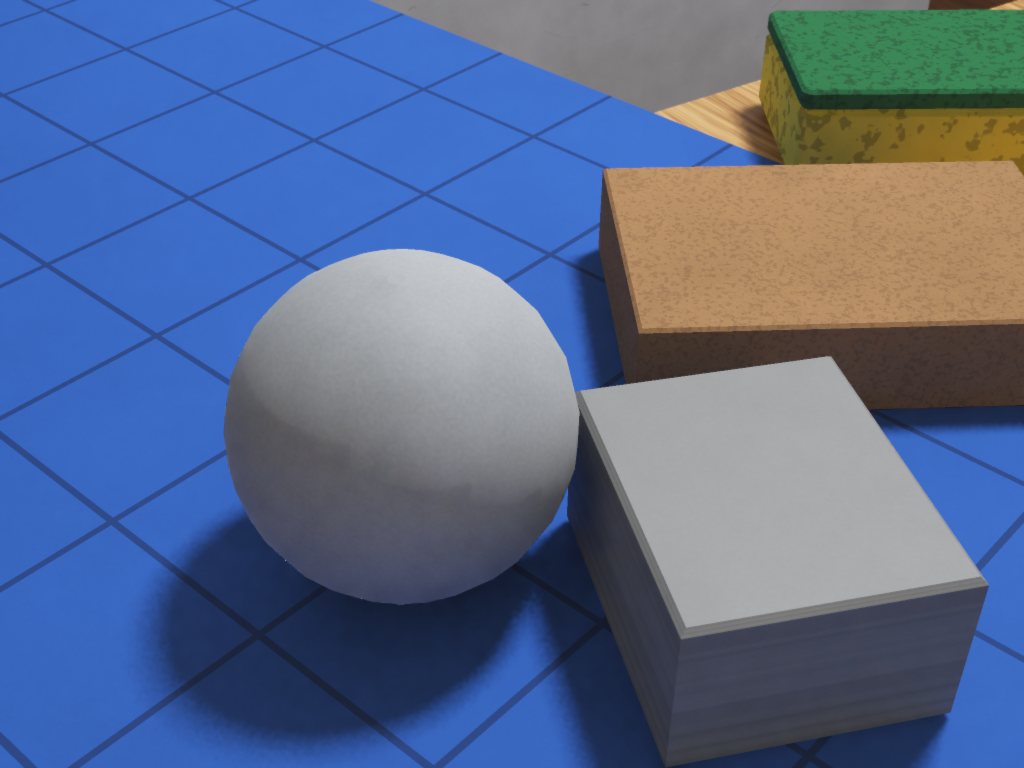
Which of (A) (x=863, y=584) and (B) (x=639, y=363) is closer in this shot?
(A) (x=863, y=584)

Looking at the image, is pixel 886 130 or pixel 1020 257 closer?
pixel 1020 257

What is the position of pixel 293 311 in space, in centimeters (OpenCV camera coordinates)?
(-3.9, -1.3, 25.4)

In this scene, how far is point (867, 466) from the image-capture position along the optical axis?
0.860ft

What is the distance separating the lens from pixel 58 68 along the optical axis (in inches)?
18.44

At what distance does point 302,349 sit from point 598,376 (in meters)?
0.11

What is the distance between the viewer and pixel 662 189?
1.186 ft

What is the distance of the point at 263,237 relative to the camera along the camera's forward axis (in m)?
0.39

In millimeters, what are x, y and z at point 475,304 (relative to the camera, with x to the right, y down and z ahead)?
(-6, -14, 252)

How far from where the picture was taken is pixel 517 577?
11.33 inches

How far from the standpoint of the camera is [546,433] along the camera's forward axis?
253 mm

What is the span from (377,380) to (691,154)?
21.3 cm

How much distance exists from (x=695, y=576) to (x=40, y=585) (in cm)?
13.2

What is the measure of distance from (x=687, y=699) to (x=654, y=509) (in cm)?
3.3

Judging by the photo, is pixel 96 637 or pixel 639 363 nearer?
pixel 96 637

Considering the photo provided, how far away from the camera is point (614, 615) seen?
27.1cm

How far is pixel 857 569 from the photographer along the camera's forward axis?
241 mm
